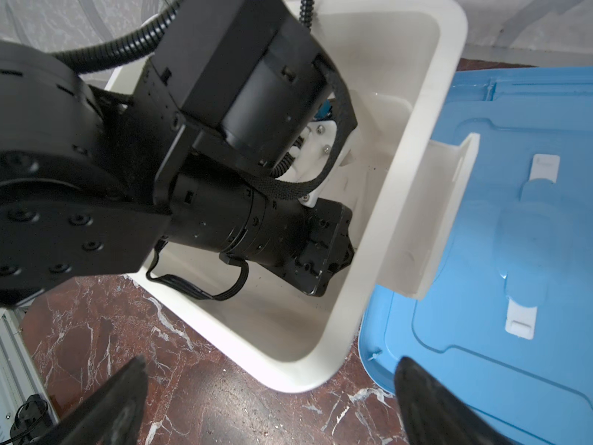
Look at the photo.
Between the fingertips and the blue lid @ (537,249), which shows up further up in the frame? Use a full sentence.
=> The blue lid @ (537,249) is further up in the frame.
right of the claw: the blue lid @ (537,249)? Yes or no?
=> Yes.
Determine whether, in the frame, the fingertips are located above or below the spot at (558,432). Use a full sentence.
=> In the frame, the fingertips are above the spot at (558,432).
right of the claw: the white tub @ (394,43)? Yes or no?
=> Yes.
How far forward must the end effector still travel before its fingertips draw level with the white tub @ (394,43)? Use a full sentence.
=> The fingertips would draw level with the white tub @ (394,43) after a forward move of 15.1 centimeters.
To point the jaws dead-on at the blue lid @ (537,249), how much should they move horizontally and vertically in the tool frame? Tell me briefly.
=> Move 25.0 centimeters right and 3.5 centimeters down.
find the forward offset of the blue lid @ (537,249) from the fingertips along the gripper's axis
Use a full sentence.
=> The remaining forward travel before the fingers are even with the blue lid @ (537,249) is 13.1 centimeters.
